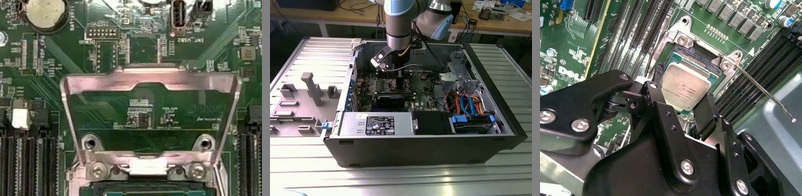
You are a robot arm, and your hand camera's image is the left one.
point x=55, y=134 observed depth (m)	0.173
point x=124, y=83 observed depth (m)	0.168
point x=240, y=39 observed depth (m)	0.174
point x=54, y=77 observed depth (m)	0.175
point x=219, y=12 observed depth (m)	0.175
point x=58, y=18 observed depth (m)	0.170
